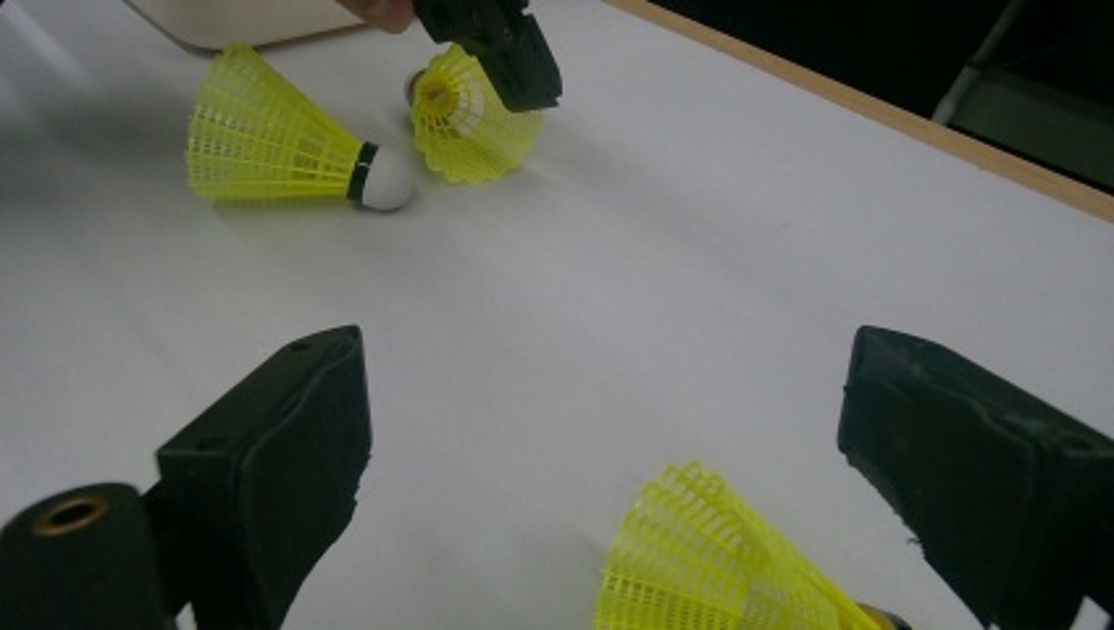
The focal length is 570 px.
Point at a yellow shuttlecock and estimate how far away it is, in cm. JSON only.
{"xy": [474, 137], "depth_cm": 28.5}
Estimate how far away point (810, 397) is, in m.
0.211
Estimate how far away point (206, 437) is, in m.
0.061
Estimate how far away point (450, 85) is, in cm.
27.7
